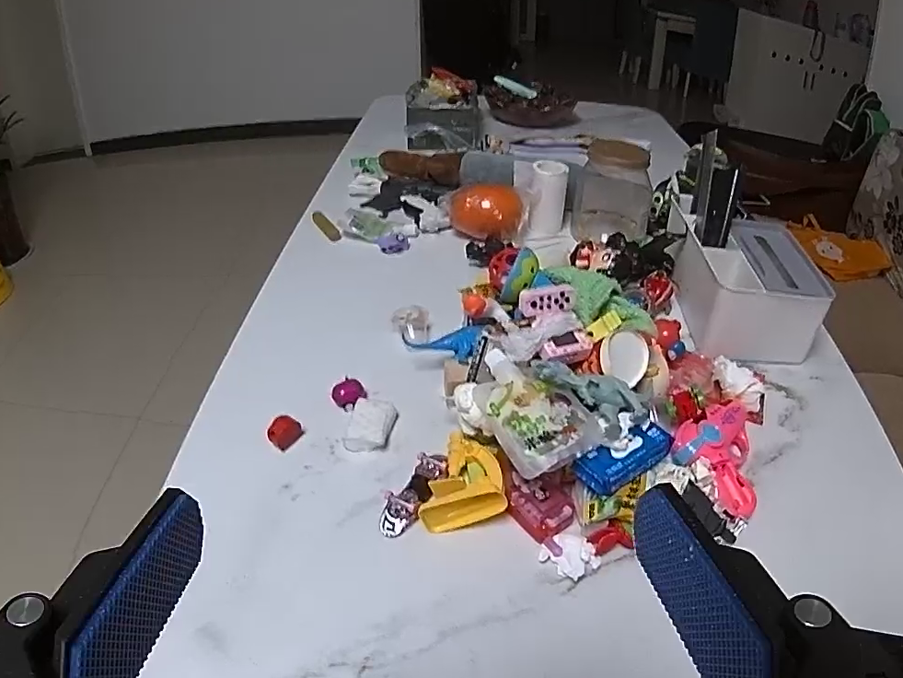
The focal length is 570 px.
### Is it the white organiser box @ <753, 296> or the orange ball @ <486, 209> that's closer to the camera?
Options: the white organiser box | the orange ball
the white organiser box

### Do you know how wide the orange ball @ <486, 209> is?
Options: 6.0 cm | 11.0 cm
11.0 cm

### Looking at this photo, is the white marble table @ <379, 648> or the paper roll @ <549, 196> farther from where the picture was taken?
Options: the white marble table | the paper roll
the paper roll

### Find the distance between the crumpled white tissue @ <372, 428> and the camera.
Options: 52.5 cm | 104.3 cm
52.5 cm

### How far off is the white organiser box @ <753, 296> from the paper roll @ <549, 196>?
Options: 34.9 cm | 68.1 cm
34.9 cm

